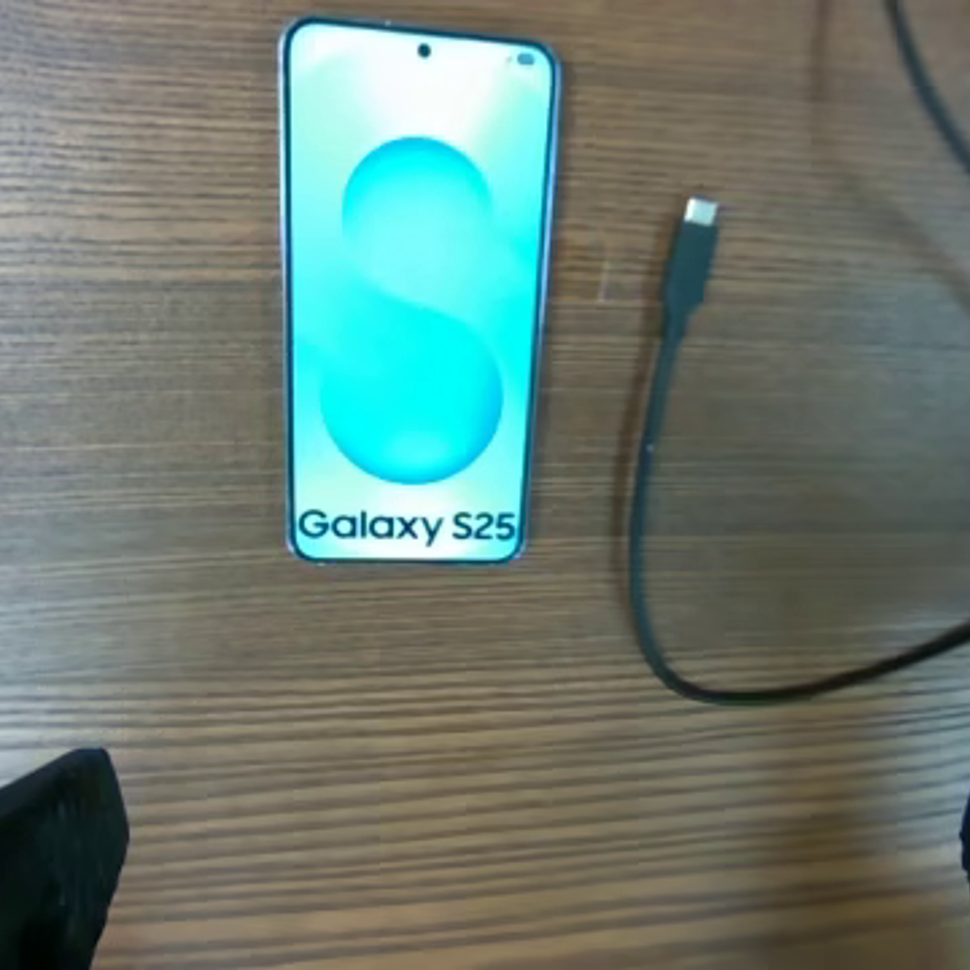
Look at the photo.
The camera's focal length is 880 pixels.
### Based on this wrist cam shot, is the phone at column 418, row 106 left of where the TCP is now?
yes

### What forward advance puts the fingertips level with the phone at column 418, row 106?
Close to 6.8 in.

